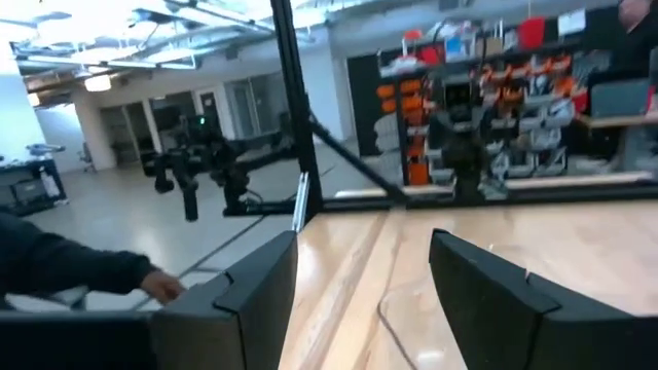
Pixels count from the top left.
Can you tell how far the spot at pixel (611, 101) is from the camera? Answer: 1.84 metres
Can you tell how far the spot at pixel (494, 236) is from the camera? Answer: 0.57 metres
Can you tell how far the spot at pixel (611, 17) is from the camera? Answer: 3.10 metres
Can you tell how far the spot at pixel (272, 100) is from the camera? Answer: 4.97 metres
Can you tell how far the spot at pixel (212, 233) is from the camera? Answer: 3.00 metres
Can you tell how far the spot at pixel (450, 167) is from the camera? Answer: 0.72 metres
